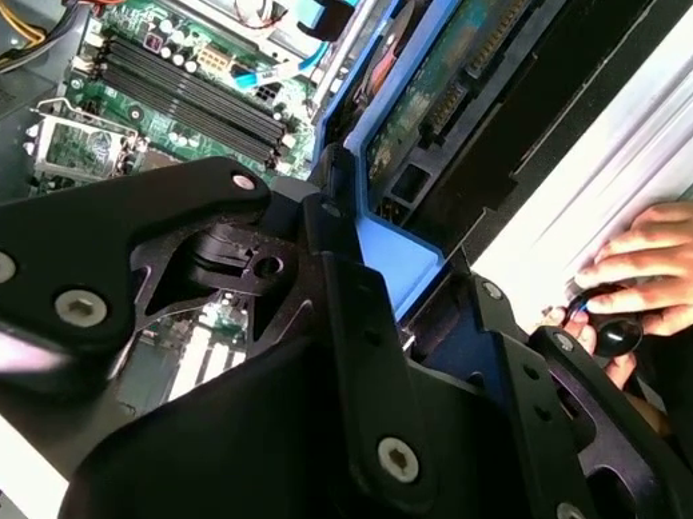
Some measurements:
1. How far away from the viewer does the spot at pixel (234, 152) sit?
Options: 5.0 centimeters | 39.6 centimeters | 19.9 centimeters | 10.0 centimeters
39.6 centimeters
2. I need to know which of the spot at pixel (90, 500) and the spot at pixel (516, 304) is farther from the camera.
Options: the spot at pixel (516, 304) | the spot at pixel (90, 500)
the spot at pixel (516, 304)
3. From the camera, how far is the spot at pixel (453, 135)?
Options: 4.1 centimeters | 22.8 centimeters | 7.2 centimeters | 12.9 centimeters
12.9 centimeters
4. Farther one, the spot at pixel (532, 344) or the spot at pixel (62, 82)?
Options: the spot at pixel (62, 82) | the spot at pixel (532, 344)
the spot at pixel (62, 82)
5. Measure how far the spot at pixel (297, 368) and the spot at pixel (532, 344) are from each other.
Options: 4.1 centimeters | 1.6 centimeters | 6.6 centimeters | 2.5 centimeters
6.6 centimeters
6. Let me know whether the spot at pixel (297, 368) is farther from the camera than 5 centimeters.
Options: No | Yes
Yes
